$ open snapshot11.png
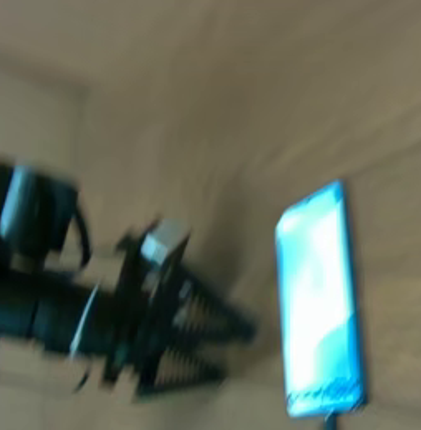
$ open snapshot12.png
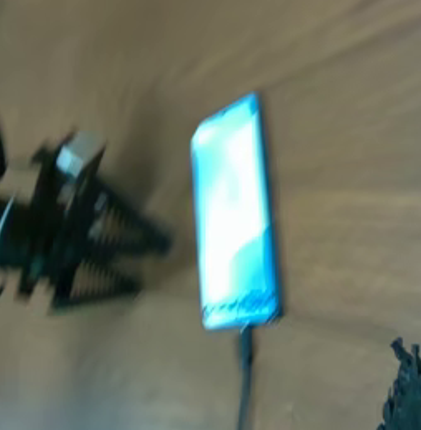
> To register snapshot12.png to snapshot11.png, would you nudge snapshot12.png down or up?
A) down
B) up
A
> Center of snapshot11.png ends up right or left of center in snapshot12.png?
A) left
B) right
A
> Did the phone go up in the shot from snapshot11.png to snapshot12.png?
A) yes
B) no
A
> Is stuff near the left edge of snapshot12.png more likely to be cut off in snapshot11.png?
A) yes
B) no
B
